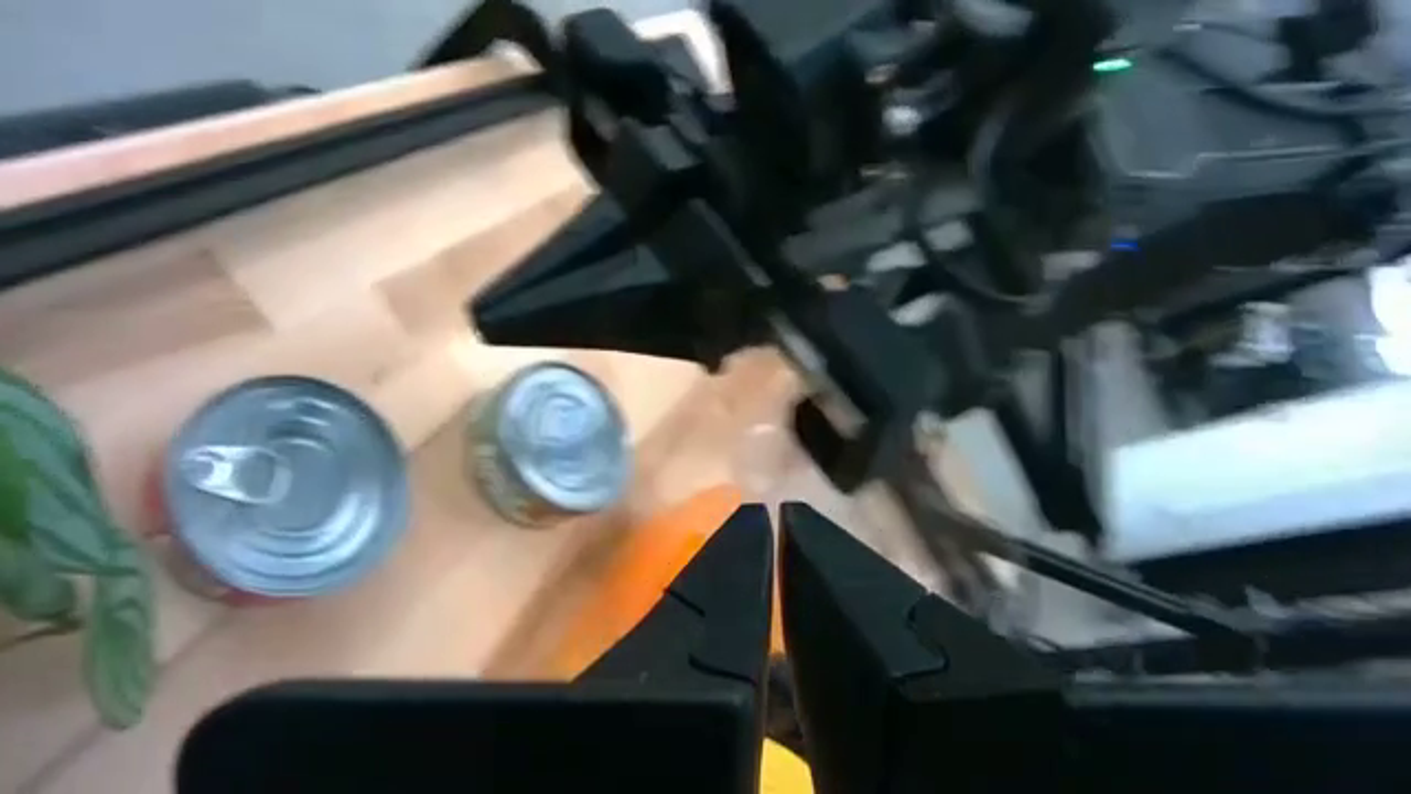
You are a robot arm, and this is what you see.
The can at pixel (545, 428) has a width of 8.5 centimetres.
